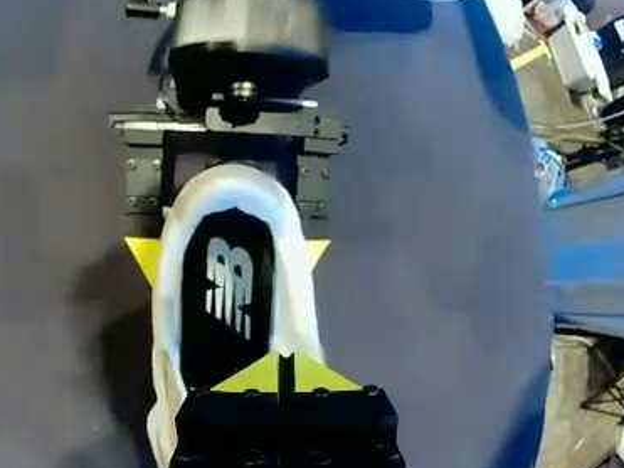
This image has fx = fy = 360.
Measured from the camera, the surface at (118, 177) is 0.229 metres away.
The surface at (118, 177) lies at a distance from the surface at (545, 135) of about 1.198 metres.
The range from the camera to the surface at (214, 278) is 0.208 metres.
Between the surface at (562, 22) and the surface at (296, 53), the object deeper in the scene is the surface at (562, 22).
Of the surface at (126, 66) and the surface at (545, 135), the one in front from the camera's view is the surface at (126, 66).
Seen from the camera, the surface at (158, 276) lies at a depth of 0.152 metres.
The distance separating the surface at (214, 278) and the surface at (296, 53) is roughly 0.140 metres.
